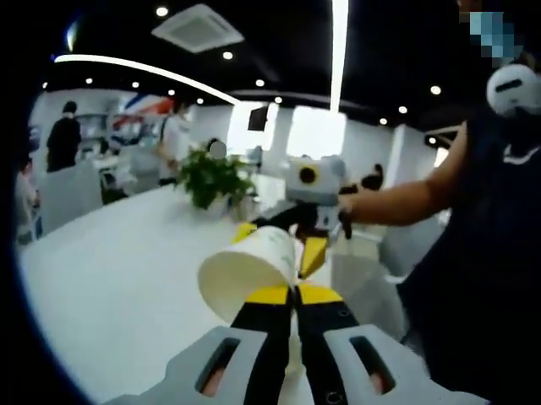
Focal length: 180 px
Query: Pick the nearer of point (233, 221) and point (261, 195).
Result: Point (233, 221)
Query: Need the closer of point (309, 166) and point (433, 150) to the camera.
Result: Point (309, 166)
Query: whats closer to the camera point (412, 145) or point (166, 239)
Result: Point (166, 239)
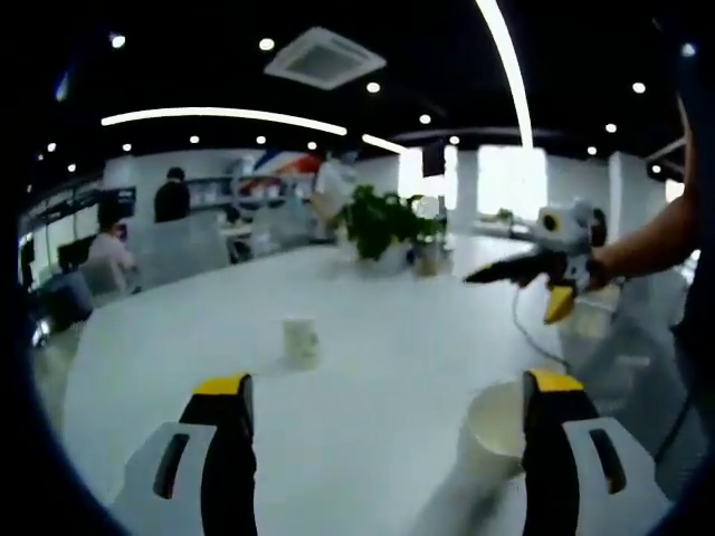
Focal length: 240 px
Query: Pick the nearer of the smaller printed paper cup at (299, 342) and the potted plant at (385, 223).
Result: The smaller printed paper cup
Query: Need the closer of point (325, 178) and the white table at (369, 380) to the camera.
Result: The white table at (369, 380)
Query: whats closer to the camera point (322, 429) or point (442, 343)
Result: Point (322, 429)
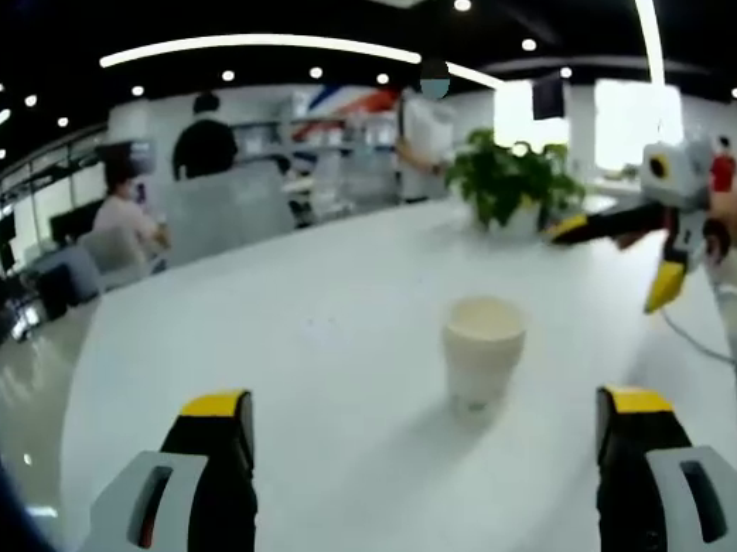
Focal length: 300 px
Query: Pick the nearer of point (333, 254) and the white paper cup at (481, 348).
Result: The white paper cup at (481, 348)
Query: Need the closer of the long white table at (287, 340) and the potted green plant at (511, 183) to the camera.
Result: The long white table
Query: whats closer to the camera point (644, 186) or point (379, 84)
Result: Point (644, 186)
